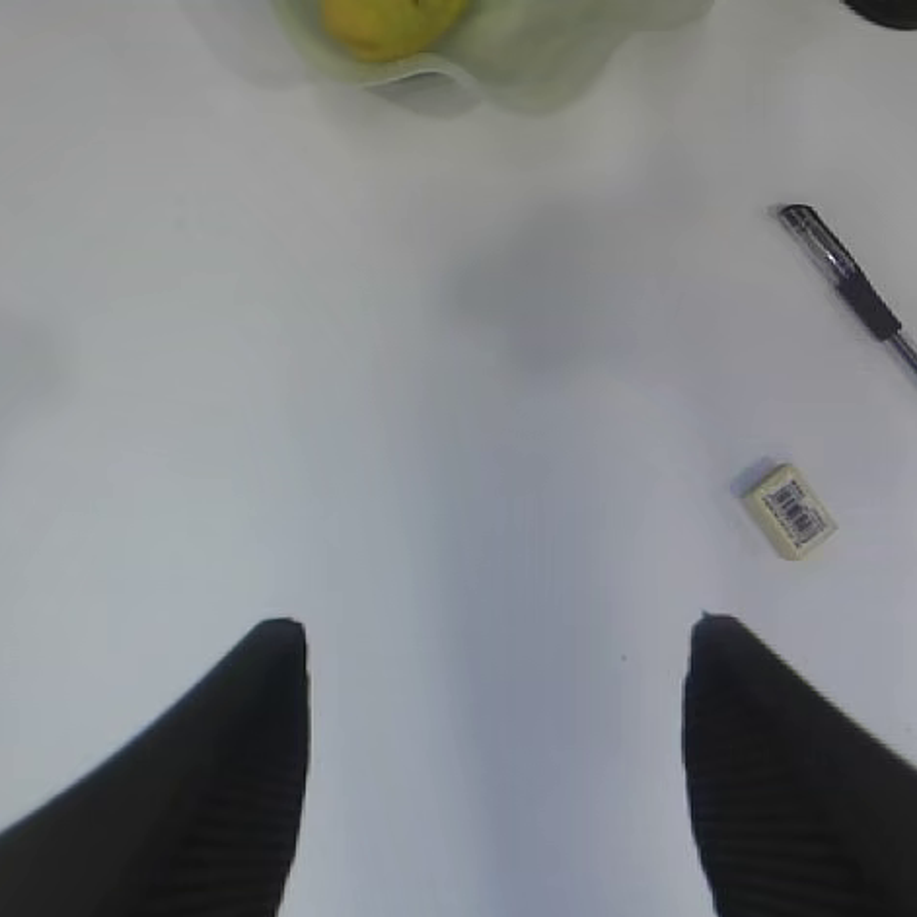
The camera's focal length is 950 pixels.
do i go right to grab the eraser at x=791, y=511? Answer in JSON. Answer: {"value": true}
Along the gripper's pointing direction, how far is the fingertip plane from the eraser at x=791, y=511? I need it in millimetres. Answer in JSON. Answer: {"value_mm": 234}
